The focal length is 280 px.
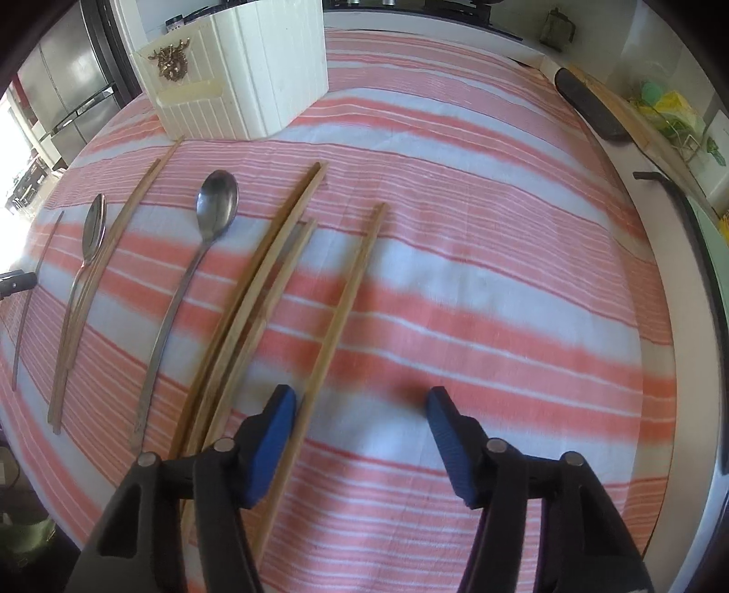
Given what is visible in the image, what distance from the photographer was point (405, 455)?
0.366 feet

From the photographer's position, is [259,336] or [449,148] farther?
[449,148]

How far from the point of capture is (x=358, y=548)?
9.4cm

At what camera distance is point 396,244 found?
148 mm

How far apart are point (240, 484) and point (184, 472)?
20mm

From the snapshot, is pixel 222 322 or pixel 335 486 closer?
pixel 335 486

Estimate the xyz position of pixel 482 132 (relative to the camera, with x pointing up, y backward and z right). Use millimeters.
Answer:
(163, -193, 110)

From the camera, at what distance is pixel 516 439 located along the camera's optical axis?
0.112m

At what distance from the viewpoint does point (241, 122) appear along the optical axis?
0.172m

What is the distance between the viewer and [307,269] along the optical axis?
0.145 metres

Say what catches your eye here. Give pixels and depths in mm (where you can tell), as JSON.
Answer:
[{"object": "dark board", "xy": [588, 105]}, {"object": "large spoon", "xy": [216, 201], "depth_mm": 144}, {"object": "white slatted holder", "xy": [254, 91], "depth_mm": 149}, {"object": "smaller spoon", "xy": [93, 224]}]

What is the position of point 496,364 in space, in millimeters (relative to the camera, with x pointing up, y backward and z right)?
(-24, -125, 68)

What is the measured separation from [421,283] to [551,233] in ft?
0.362

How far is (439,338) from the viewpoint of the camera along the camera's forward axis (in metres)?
0.130

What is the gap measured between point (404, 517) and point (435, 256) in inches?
5.20

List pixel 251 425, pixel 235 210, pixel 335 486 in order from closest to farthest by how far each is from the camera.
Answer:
pixel 251 425
pixel 335 486
pixel 235 210

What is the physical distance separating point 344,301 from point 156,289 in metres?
0.121

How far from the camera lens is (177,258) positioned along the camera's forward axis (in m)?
0.150
